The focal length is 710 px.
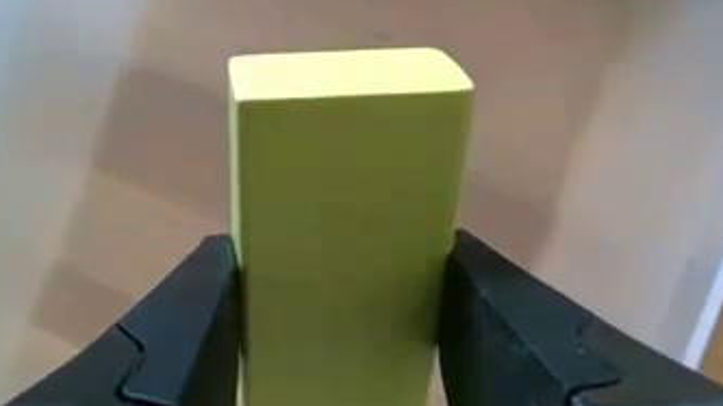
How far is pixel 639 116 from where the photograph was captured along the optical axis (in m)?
0.18

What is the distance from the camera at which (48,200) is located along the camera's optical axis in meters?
0.17

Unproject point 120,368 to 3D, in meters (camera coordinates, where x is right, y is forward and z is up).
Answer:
(-0.022, 0.064, -0.015)

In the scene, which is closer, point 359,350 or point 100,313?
point 359,350

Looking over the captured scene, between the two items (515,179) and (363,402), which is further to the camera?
(515,179)

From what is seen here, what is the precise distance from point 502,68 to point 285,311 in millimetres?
101

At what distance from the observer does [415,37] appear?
17.3 centimetres

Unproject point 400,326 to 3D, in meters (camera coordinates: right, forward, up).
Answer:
(0.005, 0.100, -0.017)

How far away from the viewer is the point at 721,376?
0.18 metres

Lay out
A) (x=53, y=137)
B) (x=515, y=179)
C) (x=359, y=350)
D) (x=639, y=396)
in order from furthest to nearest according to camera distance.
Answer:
(x=515, y=179)
(x=53, y=137)
(x=359, y=350)
(x=639, y=396)

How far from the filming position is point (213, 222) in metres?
0.18

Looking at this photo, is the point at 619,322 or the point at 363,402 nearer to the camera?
the point at 363,402

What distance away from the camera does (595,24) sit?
174 millimetres

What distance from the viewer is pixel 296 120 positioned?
3.25 inches

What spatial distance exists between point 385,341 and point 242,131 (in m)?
0.04

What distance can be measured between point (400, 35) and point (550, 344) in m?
0.11

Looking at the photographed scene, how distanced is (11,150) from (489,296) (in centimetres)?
10.3

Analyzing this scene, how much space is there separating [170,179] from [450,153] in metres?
0.10

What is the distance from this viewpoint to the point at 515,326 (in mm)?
78

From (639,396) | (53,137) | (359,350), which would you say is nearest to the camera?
(639,396)

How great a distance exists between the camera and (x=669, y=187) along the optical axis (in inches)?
6.98

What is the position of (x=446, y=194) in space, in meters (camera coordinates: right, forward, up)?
(0.010, 0.091, 0.001)

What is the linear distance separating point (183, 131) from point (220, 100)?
1.2 cm
